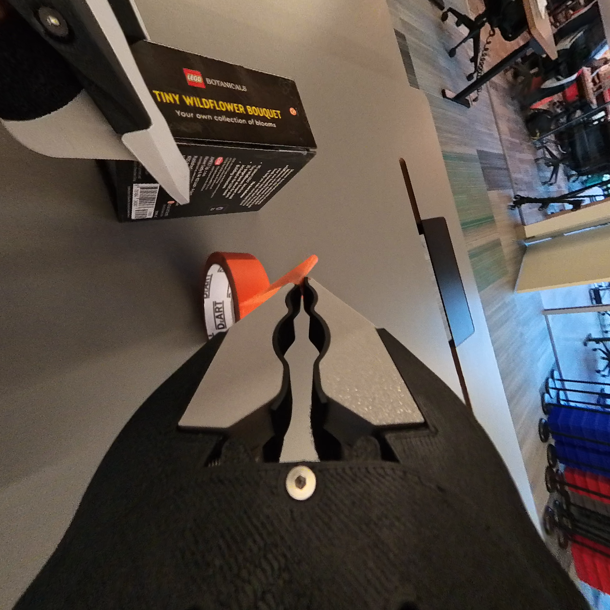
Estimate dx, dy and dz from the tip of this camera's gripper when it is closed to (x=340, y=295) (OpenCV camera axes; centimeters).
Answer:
(4.9, 0.0, 19.1)

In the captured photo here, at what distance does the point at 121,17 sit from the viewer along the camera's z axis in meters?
0.129

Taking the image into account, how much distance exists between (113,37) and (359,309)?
0.323m

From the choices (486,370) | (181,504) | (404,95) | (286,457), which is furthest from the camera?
(486,370)

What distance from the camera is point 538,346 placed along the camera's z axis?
3.050 metres

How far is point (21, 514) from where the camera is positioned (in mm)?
164

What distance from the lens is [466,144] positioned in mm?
2583

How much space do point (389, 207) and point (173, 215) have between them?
1.114ft

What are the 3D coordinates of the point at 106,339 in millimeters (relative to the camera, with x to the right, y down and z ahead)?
(-154, 27, 199)

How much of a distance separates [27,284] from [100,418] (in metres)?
0.108

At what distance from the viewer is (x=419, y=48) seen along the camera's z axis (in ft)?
7.370

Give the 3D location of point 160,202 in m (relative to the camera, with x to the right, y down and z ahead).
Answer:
(-0.113, -0.080, 0.200)

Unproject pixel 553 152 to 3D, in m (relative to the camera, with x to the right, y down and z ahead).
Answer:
(4.097, -2.521, 4.217)

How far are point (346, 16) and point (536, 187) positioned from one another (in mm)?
4935

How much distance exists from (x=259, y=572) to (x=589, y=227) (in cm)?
424.5

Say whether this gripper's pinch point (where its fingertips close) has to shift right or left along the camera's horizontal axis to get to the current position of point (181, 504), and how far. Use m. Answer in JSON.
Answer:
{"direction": "left", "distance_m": 0.021}

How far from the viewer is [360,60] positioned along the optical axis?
0.491 meters

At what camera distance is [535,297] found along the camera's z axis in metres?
3.210

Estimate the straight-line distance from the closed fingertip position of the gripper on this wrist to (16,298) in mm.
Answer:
196

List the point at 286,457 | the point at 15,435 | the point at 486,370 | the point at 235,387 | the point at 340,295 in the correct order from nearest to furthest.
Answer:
the point at 235,387, the point at 15,435, the point at 286,457, the point at 340,295, the point at 486,370

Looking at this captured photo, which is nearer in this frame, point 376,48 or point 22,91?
point 22,91

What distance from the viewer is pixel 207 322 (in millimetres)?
229

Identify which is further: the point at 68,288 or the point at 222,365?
the point at 68,288

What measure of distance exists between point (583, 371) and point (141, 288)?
5937 mm

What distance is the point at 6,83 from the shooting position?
0.295 ft

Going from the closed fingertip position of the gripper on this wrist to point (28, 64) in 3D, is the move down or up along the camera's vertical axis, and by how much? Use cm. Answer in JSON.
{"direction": "up", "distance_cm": 6.9}

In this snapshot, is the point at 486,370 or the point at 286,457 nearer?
the point at 286,457
